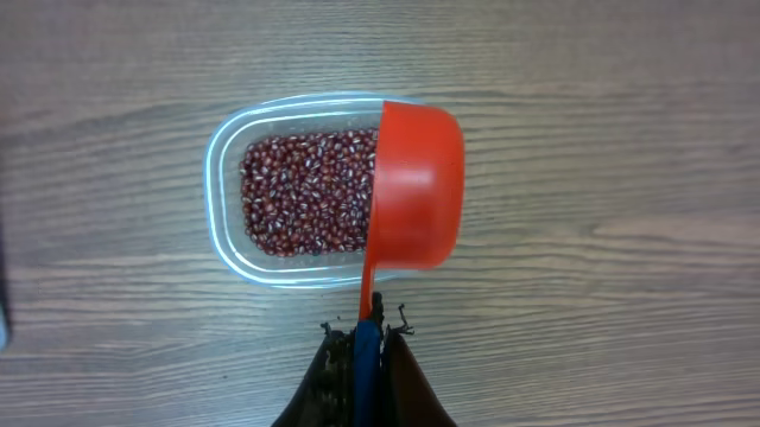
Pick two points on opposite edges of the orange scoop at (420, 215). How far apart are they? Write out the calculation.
Actual size ≈ 2.9 cm
Endpoints: (371, 210), (458, 219)
Apparent size = √((458 − 371)² + (219 − 210)²) = 87 px
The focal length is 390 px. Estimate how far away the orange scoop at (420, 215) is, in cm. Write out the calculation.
Depth = focal length × actual size ÷ apparent size = 390 × 2.9 ÷ 87 = 13.0 cm
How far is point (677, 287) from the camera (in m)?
0.343
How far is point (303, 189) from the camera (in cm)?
28.1
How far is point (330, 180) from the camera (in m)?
0.284
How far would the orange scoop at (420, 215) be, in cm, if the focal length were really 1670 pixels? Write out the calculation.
Depth = focal length × actual size ÷ apparent size = 1670 × 2.9 ÷ 87 = 55.7 cm
